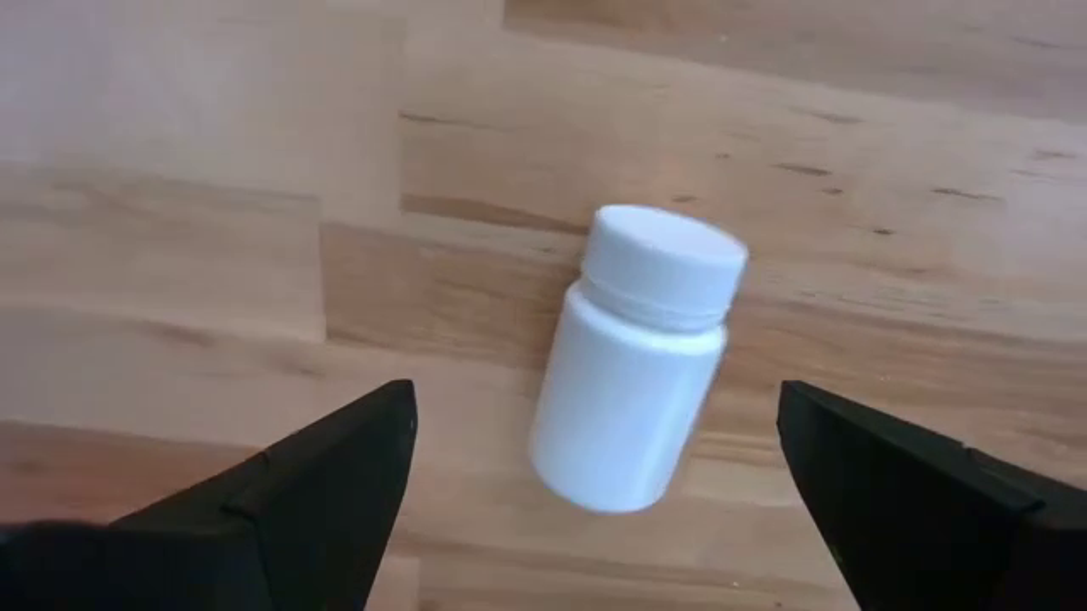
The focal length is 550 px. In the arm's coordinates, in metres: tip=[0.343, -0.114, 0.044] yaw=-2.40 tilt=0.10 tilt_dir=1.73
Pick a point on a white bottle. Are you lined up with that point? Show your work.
White bottle: at (639, 336)
Going straight down, the gripper lands at: (602, 356)
Gap right in the picture ≈ 0.008 m
Gap up in the picture ≈ 0.005 m
Picture right, in the arm's axes = (cos(yaw), sin(yaw)) = (cos(-2.40), sin(-2.40)) = (-0.737, -0.675)
Picture up, in the arm's axes = (-sin(yaw), cos(yaw)) = (0.675, -0.737)
Move = gap right × picture right + gap up × picture up = 0.008 × (-0.737, -0.675) + 0.005 × (0.675, -0.737) = (-0.003, -0.009) m
Target = tip + move = (0.343, -0.114) + (-0.003, -0.009) = (0.340, -0.123) m
Distance to move = √((-0.003)² + (-0.009)²) = 0.009 m
Lined up (within 0.02 m)? 0.009 < 0.02, so yes
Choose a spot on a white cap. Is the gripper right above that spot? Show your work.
White cap: at (663, 265)
Going straight down, the gripper lands at: (602, 356)
Gap right in the picture ≈ 0.012 m
Gap up in the picture ≈ 0.022 m
Picture right, in the arm's axes = (cos(yaw), sin(yaw)) = (cos(-2.40), sin(-2.40)) = (-0.737, -0.675)
Picture up, in the arm's axes = (-sin(yaw), cos(yaw)) = (0.675, -0.737)
Move = gap right × picture right + gap up × picture up = 0.012 × (-0.737, -0.675) + 0.022 × (0.675, -0.737) = (0.006, -0.024) m
Target = tip + move = (0.343, -0.114) + (0.006, -0.024) = (0.349, -0.138) m
Distance to move = √(0.006² + (-0.024)²) = 0.025 m
Lined up (within 0.02 m)? 0.025 ≥ 0.02, so no
